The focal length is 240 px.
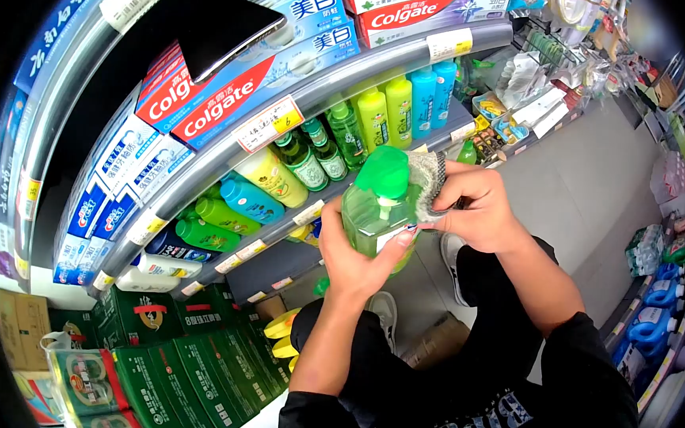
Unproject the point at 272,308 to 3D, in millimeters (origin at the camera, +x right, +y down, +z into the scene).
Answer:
(-284, 372, 888)

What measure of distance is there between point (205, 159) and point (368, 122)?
0.794ft

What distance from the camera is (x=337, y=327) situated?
0.293 m

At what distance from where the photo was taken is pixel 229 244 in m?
0.487

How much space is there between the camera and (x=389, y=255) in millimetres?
243

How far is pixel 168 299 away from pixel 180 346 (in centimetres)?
18.4

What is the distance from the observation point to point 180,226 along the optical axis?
355 mm

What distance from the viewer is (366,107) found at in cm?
33.7

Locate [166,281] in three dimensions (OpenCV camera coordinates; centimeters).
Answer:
(-41.3, 14.8, 44.0)

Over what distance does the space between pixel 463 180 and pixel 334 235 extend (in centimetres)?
14.5

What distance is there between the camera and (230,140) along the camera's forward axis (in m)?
0.236

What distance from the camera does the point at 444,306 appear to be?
0.761 meters

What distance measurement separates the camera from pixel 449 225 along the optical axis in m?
0.218

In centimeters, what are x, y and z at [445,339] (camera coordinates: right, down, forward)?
(28.5, 34.7, 56.9)

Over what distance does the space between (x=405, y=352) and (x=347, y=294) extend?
23.63 inches

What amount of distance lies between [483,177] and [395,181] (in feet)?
0.287

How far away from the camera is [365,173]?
193 millimetres
